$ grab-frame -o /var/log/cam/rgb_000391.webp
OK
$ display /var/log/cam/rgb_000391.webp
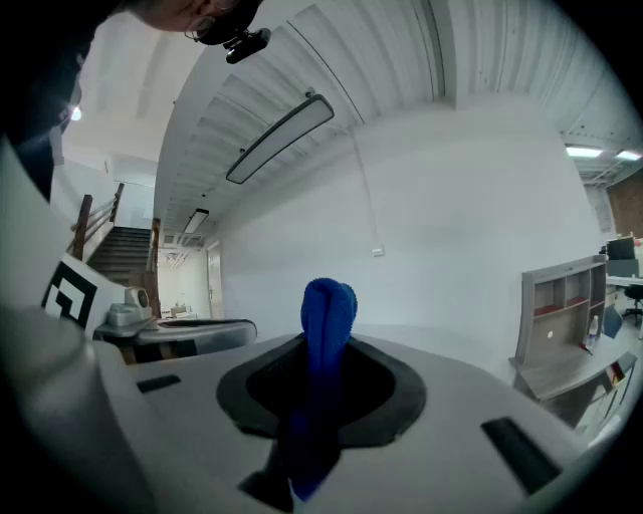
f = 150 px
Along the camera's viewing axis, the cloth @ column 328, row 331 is 9 cm out.
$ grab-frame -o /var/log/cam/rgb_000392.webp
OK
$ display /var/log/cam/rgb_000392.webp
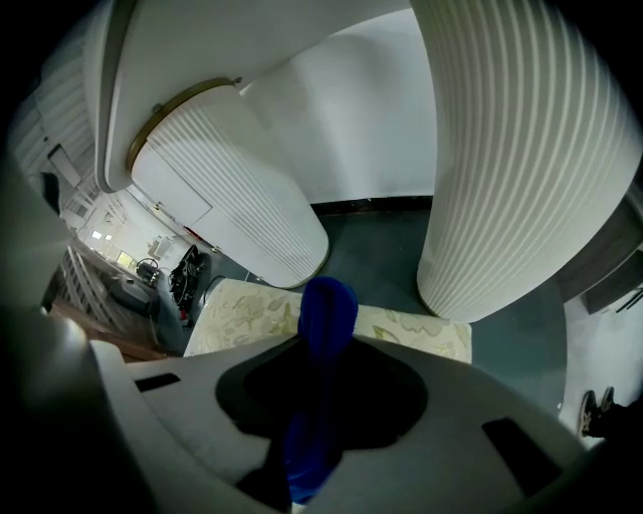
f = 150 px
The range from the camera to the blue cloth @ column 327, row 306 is 9 cm.
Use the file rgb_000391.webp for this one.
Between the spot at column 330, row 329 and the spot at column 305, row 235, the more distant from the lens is the spot at column 305, row 235.
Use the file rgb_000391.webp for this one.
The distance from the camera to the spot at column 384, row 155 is 110 cm.
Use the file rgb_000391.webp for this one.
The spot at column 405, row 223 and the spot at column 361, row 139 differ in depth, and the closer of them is the spot at column 405, row 223.
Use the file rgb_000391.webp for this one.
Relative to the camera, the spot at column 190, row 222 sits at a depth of 212 cm.
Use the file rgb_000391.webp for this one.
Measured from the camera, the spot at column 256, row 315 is 203 cm away.
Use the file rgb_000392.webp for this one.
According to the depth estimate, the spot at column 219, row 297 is 20 cm from the camera.
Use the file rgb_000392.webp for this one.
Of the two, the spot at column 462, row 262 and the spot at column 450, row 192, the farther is the spot at column 462, row 262.
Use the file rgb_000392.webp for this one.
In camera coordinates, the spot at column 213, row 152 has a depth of 25 cm.
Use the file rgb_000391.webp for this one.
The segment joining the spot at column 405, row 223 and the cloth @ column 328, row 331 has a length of 115 cm.
